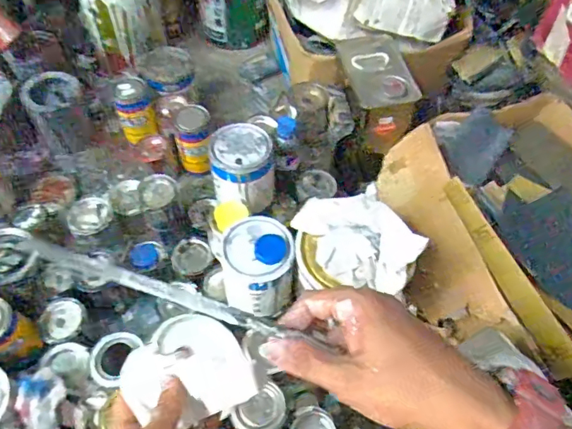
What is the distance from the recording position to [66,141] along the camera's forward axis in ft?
3.295

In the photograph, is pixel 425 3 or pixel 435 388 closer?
pixel 435 388

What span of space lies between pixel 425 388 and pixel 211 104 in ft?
3.208

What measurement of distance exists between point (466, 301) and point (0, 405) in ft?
2.141

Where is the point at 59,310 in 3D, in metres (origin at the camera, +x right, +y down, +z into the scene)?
(-0.353, 0.149, 0.766)

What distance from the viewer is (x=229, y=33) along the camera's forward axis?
113.6 cm

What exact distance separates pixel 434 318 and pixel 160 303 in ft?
1.439

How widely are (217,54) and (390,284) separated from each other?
2.515 ft

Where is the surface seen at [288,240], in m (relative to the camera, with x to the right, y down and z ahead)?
(0.004, 0.037, 0.690)

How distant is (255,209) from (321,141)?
18.4 cm

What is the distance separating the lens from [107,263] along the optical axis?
0.795 m

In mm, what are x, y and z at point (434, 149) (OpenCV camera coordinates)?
(236, -103, 784)

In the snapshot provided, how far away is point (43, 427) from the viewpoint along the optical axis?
615 millimetres

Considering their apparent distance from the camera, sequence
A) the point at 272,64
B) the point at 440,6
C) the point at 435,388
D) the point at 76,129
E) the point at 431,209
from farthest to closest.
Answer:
the point at 272,64 > the point at 76,129 > the point at 440,6 > the point at 431,209 > the point at 435,388

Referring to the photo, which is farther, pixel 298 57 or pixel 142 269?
pixel 298 57

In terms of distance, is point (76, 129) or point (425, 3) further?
point (76, 129)

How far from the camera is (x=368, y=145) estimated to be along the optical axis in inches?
33.33

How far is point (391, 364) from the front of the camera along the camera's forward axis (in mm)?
308

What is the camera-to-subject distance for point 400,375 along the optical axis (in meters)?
0.305

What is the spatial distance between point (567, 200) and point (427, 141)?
24.8 centimetres

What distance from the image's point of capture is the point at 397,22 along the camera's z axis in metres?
0.855

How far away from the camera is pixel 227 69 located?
1.157 m

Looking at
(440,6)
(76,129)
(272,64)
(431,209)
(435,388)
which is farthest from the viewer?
(272,64)
